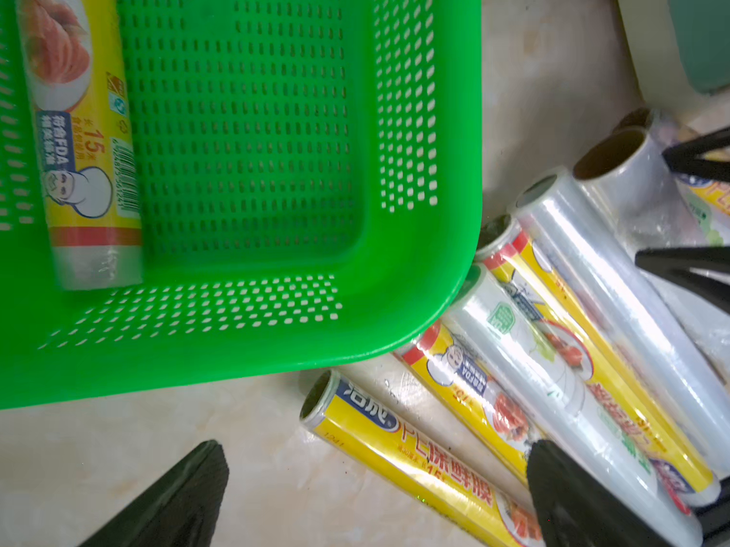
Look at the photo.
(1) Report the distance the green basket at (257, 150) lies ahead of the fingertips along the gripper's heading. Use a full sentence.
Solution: To be level with the green basket at (257, 150), the gripper must still advance 166 mm.
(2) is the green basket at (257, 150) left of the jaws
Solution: Yes.
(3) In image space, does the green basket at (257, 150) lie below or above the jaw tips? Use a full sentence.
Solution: The green basket at (257, 150) appears above the jaw tips in the photo.
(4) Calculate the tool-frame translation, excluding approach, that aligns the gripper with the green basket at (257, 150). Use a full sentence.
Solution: Aligning the claw with the green basket at (257, 150) in the gripper frame takes 77 mm left and 62 mm up.
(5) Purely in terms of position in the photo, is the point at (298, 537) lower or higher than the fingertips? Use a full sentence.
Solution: The point at (298, 537) is lower in the photo.
